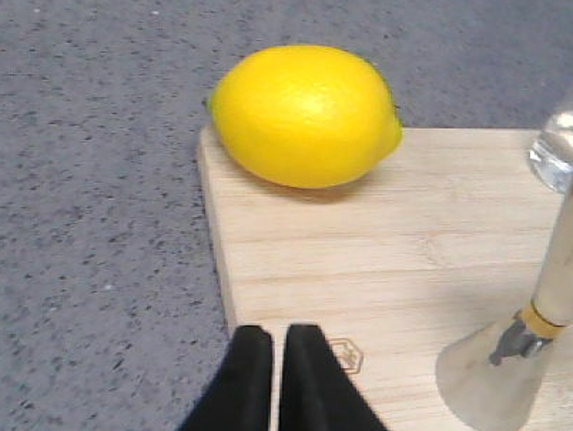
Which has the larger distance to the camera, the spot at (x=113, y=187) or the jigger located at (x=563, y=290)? the spot at (x=113, y=187)
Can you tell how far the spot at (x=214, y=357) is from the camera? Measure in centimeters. about 29.3 cm
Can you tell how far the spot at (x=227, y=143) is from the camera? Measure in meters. about 0.322 m
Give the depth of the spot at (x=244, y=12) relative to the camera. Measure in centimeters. about 47.4 cm
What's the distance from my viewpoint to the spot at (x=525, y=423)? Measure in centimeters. about 28.7 cm
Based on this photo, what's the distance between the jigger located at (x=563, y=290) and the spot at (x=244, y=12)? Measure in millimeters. about 318 mm
